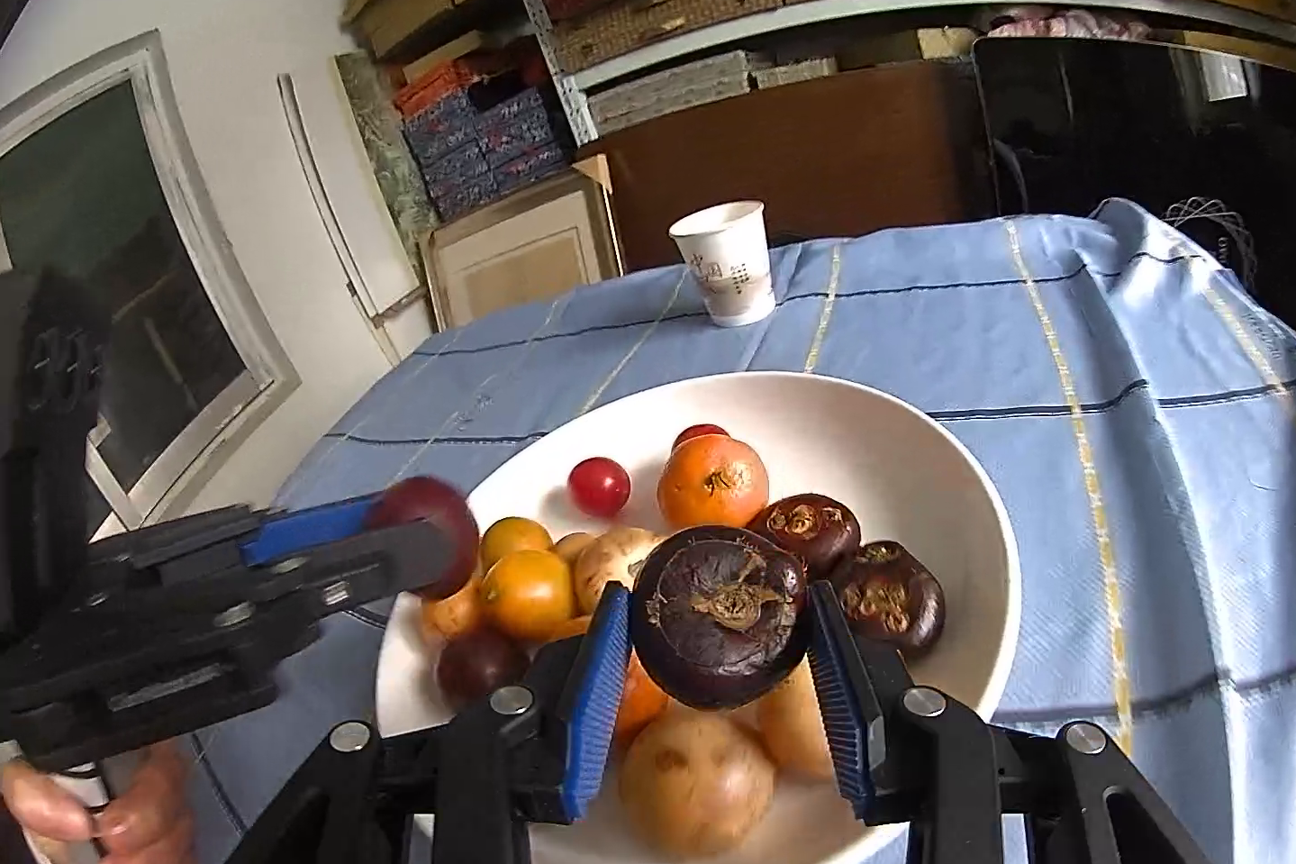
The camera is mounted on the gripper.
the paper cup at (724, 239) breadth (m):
0.059
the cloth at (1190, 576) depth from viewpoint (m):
0.145
